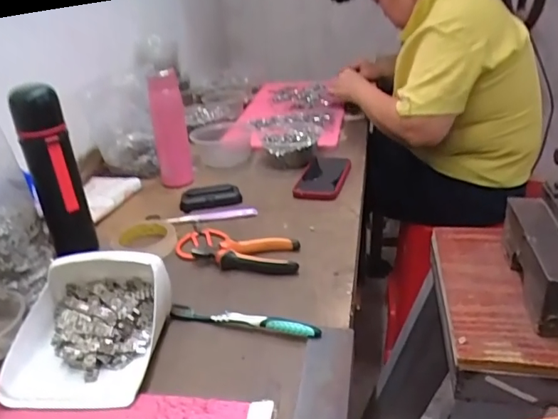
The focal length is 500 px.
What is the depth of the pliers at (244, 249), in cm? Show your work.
Edge pixels: (174, 250), (299, 265)
Physical span across the line of sight ≈ 18.4 cm
Span in pixels = √((299 - 174)² + (265 - 250)²) = 126 px
Distance from the camera = focal length · physical span / span in pixels = 500 · 18.4 / 126 = 73.0 cm
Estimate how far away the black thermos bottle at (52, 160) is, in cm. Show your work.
Edge pixels: (27, 84), (75, 254)
Physical span across the line of sight ≈ 24.9 cm
Span in pixels = √((75 - 27)² + (254 - 84)²) = 177 px
Distance from the camera = focal length · physical span / span in pixels = 500 · 24.9 / 177 = 70.3 cm
